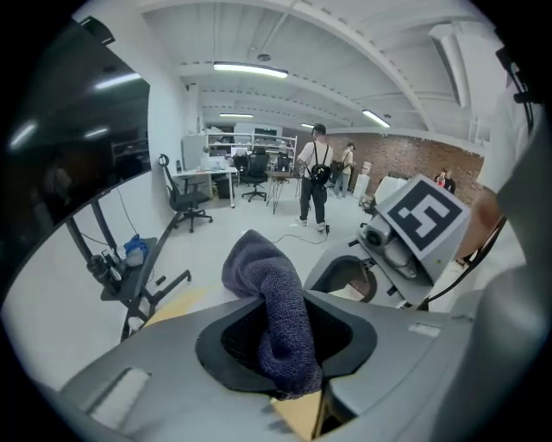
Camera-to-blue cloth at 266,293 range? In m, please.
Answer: 0.09 metres
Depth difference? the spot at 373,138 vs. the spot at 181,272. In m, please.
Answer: 2.44 metres
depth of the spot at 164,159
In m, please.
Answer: 1.30 metres
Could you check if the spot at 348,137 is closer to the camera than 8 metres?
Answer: yes
